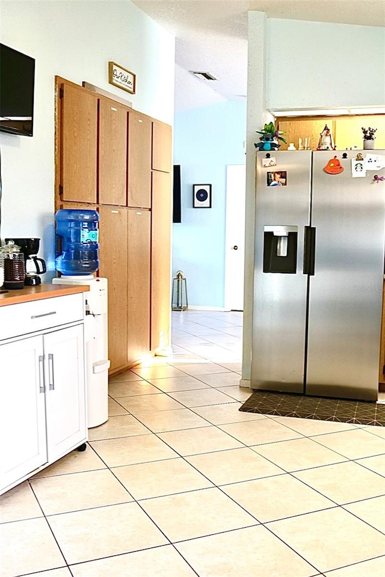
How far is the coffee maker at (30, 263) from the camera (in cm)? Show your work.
Endpoints: (21, 237), (33, 286)
True size ≈ 28.4 cm
Size in the image = √((33 − 21)² + (286 − 237)²) = 50 px
Focal length ≈ 590 px
Distance from the camera = focal length × true size / size in the image = 590 × 28.4 / 50 = 335.1 cm
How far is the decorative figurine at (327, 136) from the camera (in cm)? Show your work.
Endpoints: (326, 124), (326, 150)
True size ≈ 19.9 cm
Size in the image = 150 − 124 = 26 px
Distance from the camera = focal length × true size / size in the image = 590 × 19.9 / 26 = 451.6 cm
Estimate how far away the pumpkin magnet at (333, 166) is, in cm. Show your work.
Endpoints: (324, 171), (339, 160)
True size ≈ 14.1 cm
Size in the image = √((339 − 324)² + (171 − 160)²) = 19 px
Distance from the camera = focal length × true size / size in the image = 590 × 14.1 / 19 = 437.8 cm
